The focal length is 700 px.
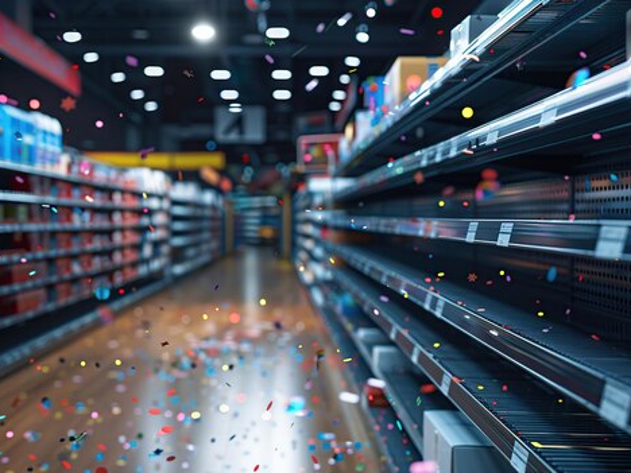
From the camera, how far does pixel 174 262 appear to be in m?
14.6

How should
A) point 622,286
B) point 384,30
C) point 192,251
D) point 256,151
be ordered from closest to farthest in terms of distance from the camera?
1. point 622,286
2. point 384,30
3. point 192,251
4. point 256,151

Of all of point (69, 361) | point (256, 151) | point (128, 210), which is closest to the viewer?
point (69, 361)

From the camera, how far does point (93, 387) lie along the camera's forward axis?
16.1 feet

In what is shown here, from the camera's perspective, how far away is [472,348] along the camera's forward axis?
3.17m

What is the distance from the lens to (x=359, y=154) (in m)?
5.10

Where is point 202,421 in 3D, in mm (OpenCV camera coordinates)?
(-645, 1059, 4014)

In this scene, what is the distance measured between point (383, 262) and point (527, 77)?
231 cm

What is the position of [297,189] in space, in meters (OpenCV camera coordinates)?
(-0.54, -1.41, 20.87)

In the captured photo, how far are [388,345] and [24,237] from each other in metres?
3.40

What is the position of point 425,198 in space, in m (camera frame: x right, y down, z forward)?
(0.81, -0.28, 5.10)

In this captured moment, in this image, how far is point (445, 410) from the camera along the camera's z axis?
2.94m

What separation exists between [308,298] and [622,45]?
889 centimetres

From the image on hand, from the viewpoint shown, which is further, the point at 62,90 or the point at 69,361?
the point at 62,90

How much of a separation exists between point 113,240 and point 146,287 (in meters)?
2.19

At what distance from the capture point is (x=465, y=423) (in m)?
2.60

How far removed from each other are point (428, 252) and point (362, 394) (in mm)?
1174

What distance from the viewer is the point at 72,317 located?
24.4ft

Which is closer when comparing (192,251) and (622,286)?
(622,286)

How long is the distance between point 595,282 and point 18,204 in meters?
5.08

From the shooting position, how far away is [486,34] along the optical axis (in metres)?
2.12

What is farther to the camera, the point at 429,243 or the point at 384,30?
the point at 384,30

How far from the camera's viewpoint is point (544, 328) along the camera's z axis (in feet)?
6.63
